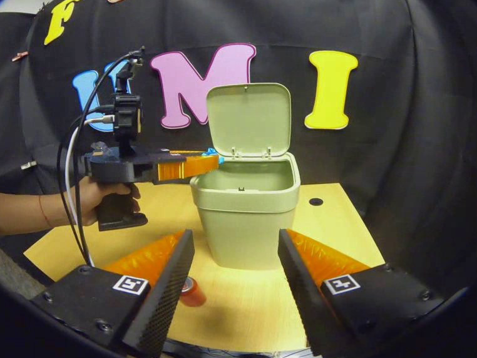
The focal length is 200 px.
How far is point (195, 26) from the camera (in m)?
0.52
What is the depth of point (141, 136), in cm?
73.1
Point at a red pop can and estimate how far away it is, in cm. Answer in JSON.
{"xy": [192, 297], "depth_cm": 27.1}
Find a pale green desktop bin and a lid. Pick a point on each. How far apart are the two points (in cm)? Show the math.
Pale green desktop bin: pixel (236, 206), depth ≈ 33.2 cm
Lid: pixel (248, 106), depth ≈ 44.6 cm
Difference across the image ≈ 22.2 cm
Depth difference = 44.6 - 33.2 = 11.4 cm
Straight-line distance = √(difference across the image² + depth difference²) = √(22.2² + 11.4²) = 25.0 cm
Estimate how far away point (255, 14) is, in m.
0.49
